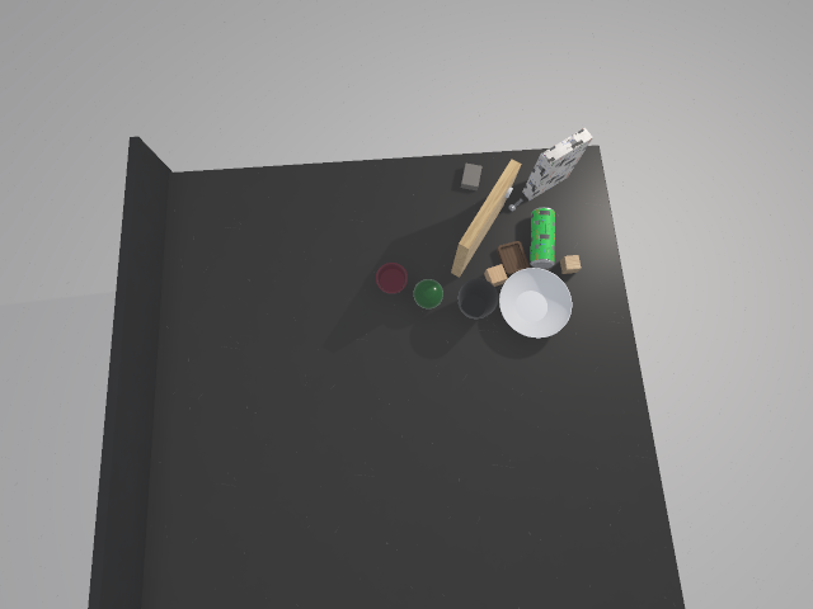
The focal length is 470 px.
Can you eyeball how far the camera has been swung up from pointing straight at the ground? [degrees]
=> 14 deg
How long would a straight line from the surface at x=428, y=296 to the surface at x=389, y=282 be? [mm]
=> 119 millimetres
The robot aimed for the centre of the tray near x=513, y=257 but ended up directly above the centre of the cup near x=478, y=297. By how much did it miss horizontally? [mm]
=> 148 millimetres
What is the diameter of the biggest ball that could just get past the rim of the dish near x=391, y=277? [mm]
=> 67 millimetres
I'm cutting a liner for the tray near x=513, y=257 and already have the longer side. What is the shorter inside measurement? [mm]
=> 45 millimetres
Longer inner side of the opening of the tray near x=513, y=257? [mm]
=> 60 millimetres
